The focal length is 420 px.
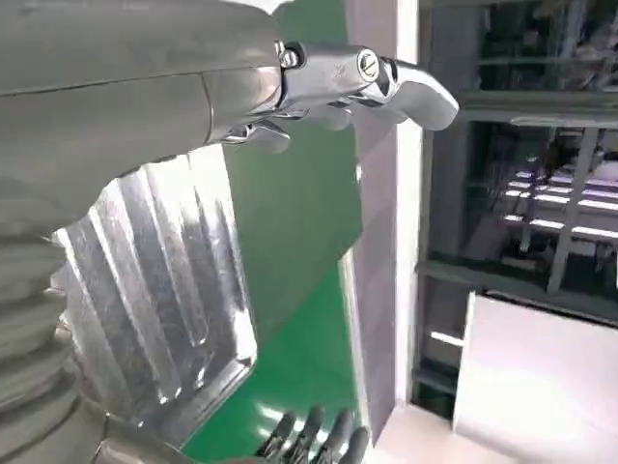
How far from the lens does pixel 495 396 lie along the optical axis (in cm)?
234.7

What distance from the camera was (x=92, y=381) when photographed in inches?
10.51

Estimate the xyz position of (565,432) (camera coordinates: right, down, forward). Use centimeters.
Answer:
(134.1, 105.3, 222.0)

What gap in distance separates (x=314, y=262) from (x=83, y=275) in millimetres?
411

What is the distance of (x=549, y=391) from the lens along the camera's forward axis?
7.207 ft

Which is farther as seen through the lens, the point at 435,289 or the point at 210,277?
the point at 435,289

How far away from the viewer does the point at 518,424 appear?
91.73 inches

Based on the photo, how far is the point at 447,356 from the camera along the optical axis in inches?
108.07

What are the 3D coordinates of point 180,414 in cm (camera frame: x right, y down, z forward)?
(-10.7, 15.1, 33.6)

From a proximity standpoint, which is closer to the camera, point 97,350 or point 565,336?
point 97,350

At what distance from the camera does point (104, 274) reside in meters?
0.266

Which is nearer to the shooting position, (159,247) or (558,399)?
(159,247)

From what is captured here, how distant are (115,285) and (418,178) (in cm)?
232.1

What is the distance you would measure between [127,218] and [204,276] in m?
0.092

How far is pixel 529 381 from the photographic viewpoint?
87.77 inches

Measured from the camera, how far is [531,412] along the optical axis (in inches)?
89.52

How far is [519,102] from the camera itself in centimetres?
204.8

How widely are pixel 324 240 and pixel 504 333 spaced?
1940mm

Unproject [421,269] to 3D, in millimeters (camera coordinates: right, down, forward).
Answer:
(691, 231, 2605)

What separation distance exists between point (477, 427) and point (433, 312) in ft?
2.308

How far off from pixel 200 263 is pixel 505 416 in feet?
8.344
